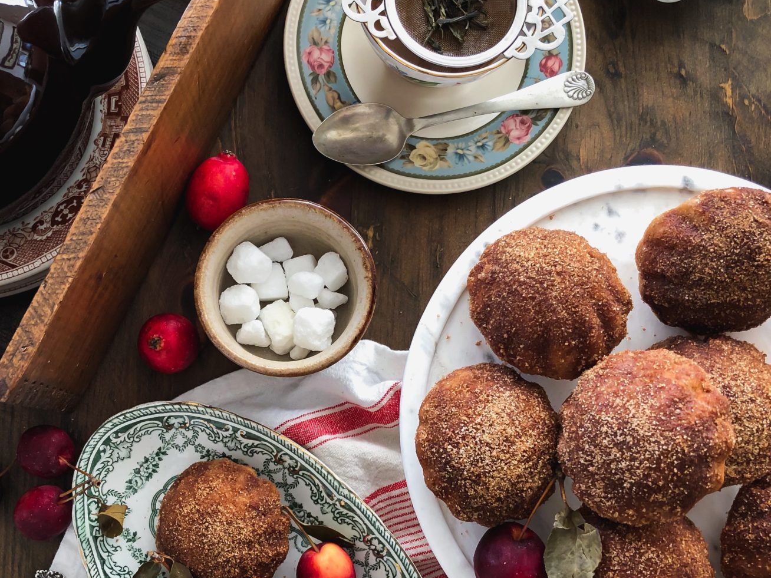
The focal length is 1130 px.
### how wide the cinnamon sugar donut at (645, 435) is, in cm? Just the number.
7.3

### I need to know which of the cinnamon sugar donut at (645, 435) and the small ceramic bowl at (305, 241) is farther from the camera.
small ceramic bowl

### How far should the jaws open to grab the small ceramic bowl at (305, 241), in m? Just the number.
0.087

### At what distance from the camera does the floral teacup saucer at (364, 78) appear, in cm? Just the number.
56.4

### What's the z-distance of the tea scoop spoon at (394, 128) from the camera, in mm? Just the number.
550

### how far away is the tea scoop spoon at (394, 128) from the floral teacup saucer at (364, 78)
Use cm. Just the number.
3.4

